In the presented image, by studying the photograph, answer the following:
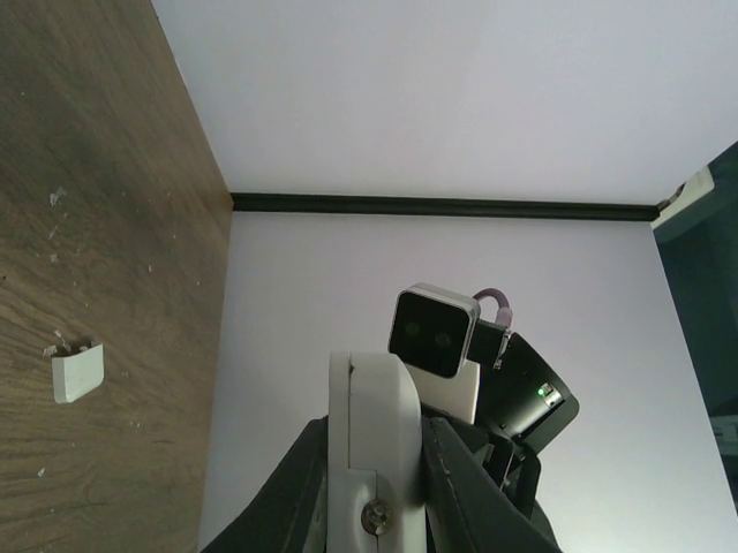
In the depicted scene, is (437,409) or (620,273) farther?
(620,273)

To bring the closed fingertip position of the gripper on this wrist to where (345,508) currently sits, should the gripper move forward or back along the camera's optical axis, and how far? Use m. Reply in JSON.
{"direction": "back", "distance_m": 0.021}

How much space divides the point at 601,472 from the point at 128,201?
0.873m

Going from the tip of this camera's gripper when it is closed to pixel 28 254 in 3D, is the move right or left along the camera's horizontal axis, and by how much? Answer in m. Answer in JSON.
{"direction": "left", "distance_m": 0.232}

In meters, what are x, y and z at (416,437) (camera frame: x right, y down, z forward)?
(0.008, 0.028, 0.080)

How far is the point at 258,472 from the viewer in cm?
76.6

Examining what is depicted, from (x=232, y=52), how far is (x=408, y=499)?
0.666 metres

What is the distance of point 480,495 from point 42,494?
1.240 feet

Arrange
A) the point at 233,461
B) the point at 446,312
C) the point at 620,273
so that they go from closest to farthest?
the point at 446,312, the point at 233,461, the point at 620,273

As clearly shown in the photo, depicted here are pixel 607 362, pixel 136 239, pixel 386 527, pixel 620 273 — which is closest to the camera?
pixel 386 527

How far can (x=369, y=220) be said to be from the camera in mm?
967

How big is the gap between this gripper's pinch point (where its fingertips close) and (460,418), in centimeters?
16.4

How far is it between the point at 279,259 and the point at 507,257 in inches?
18.85

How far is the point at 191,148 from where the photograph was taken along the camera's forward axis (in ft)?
2.096

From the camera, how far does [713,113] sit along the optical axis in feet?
2.442

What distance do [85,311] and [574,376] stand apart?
2.717 feet

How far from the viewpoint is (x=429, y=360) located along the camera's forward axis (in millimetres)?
245

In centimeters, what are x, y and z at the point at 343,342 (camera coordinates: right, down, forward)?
(-5.8, 11.8, 86.1)

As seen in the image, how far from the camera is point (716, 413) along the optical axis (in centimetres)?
255.2

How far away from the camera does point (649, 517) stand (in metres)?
0.797

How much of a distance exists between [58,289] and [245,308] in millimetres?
536

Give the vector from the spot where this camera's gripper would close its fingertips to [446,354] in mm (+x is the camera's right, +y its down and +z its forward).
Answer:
(38, 4, 145)

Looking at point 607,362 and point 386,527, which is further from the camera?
point 607,362

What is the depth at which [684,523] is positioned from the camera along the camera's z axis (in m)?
0.798

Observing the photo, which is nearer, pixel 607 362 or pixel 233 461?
pixel 233 461

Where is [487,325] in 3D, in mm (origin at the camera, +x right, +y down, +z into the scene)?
(60, 24, 238)

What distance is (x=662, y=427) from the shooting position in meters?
0.858
